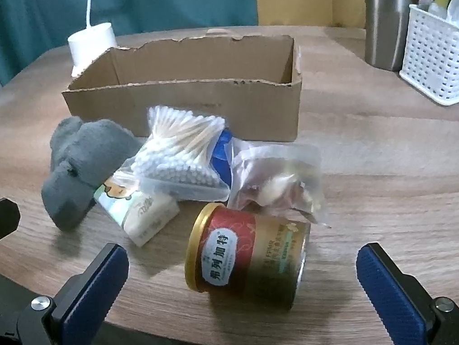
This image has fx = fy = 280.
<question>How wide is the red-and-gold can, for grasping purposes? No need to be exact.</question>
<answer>6 cm or so.</answer>
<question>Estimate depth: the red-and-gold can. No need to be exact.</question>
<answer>It's about 14 cm away.</answer>
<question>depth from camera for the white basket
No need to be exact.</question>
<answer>The depth is 27 cm.</answer>
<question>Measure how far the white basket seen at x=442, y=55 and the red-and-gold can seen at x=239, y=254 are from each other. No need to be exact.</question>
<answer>About 34 cm apart.</answer>
